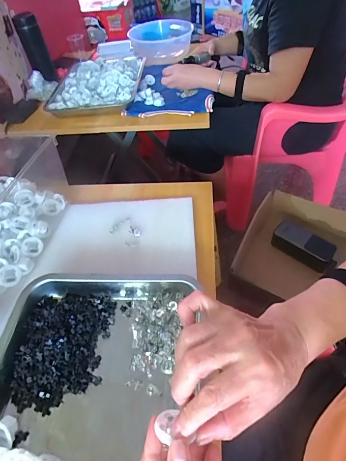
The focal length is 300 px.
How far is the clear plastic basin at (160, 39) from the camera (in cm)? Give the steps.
Edge pixels: (127, 35), (191, 35)
Actual size ≈ 25.6 cm
Size in the image = 191 - 127 = 64 px
Distance from the camera = focal length × actual size / size in the image = 300 × 25.6 / 64 = 120.0 cm
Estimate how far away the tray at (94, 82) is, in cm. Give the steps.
Edge pixels: (44, 109), (144, 61)
Actual size ≈ 36.5 cm
Size in the image = √((144 - 44)² + (109 - 61)²) = 111 px
Distance from the camera = focal length × actual size / size in the image = 300 × 36.5 / 111 = 98.6 cm
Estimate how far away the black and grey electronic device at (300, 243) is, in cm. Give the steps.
Edge pixels: (275, 228), (335, 264)
Actual size ≈ 17.6 cm
Size in the image = √((335 - 275)² + (264 - 228)²) = 70 px
Distance from the camera = focal length × actual size / size in the image = 300 × 17.6 / 70 = 75.4 cm
